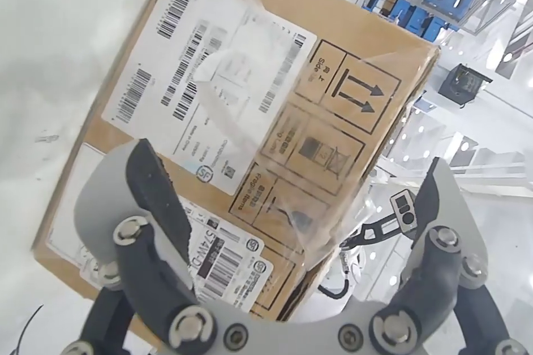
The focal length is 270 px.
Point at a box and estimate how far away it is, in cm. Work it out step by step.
Position in the image: (269, 91)
Edge pixels: (103, 86), (343, 215)
Span in pixels = √((343 − 103)² + (215 − 86)²) = 272 px
Physical span ≈ 16.1 cm
Distance = focal length × physical span ÷ span in pixels = 270 × 16.1 ÷ 272 = 16.0 cm
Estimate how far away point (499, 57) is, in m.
4.911
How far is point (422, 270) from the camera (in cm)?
7.3
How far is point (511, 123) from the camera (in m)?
4.661
